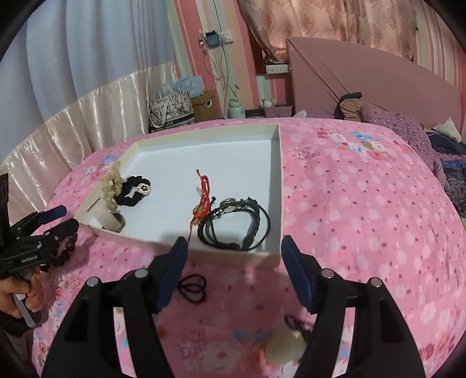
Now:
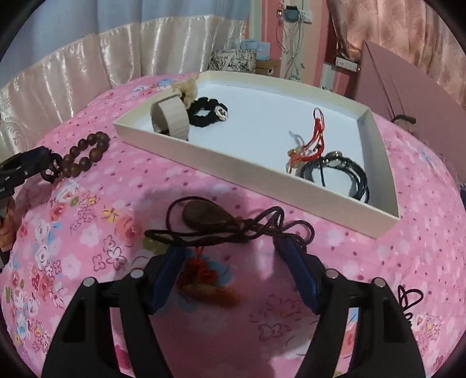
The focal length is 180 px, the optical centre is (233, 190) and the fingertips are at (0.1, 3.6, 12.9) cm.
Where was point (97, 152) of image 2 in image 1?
[70, 244]
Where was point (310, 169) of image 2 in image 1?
[209, 221]
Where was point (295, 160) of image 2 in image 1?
[195, 219]
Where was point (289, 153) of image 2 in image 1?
[193, 212]
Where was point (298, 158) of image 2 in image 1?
[196, 216]
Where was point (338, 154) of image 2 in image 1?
[230, 201]
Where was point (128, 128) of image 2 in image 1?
[82, 223]
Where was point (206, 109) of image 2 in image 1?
[135, 186]
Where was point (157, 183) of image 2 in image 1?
[110, 263]
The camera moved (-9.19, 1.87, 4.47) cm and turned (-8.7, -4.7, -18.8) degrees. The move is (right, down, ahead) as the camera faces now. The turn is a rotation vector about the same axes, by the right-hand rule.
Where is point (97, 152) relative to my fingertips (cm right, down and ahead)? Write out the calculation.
In image 1: (70, 244)
Lens distortion: too large to triangulate
Depth ≈ 18.6 cm
Right of the camera ≈ -18.3 cm
Down from the camera ≈ -5.1 cm
From the fingertips = (right, down, depth) - fingertips = (-18.3, -5.1, 18.6) - (0.1, 3.6, 12.9) = (-18.4, -8.7, 5.7) cm
Between the fingers? no
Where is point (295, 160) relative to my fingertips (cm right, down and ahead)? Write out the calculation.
In image 1: (195, 219)
Lens distortion: small
Without the rotation = (195, 219) rotated by (8.7, 4.7, 18.8) degrees = (207, 181)
Parallax in x = 207 - 295 = -88 px
Pixels from centre = 207 - 233 = -26 px
Depth = (focal length × move right - pixels from centre × move ahead) / parallax = (180 × (-9.19) - (-26) × 4.47) / (-88) = (-1654.2 - (-116.22)) / (-88) = -1537.98 / (-88) = 17.5 cm
Right of the camera ≈ 6.3 cm
Down from the camera ≈ -3.1 cm
From the fingertips = (right, down, depth) - fingertips = (6.3, -3.1, 17.5) - (0.1, 3.6, 12.9) = (6.2, -6.7, 4.6) cm
Between the fingers? no
